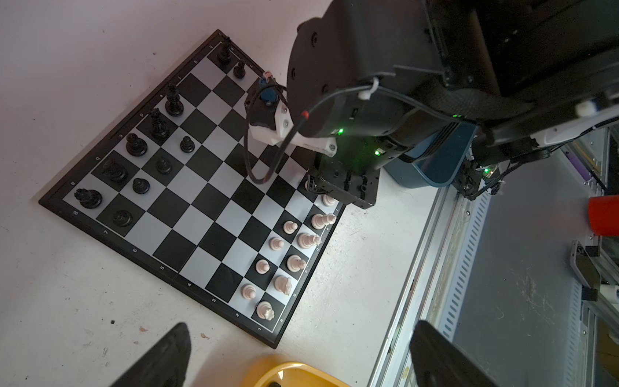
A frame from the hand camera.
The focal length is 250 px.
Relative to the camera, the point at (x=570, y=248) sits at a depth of 0.662 meters.
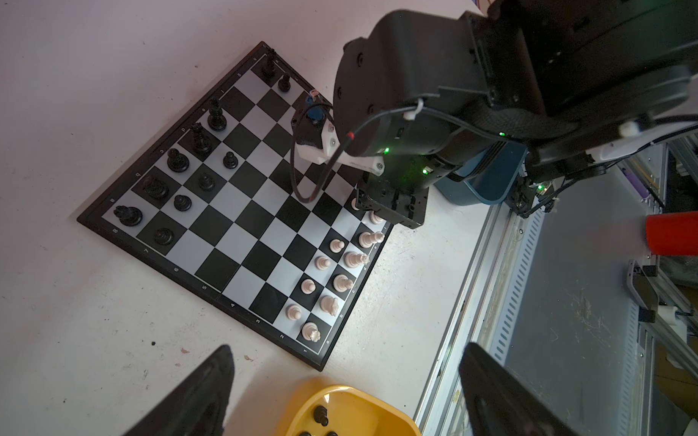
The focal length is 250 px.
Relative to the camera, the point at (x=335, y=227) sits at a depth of 0.332 meters.
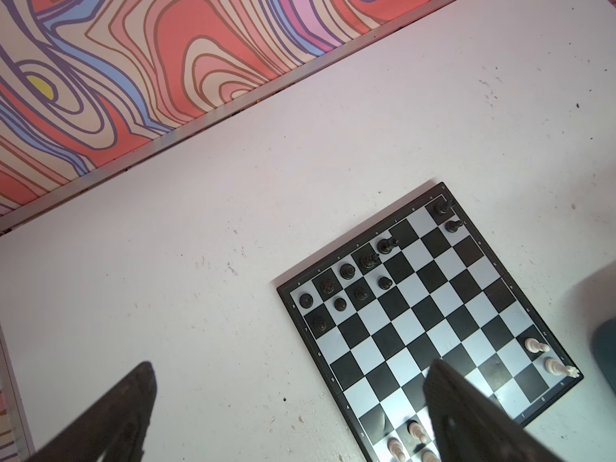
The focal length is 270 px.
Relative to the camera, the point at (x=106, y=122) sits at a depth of 0.358 meters.
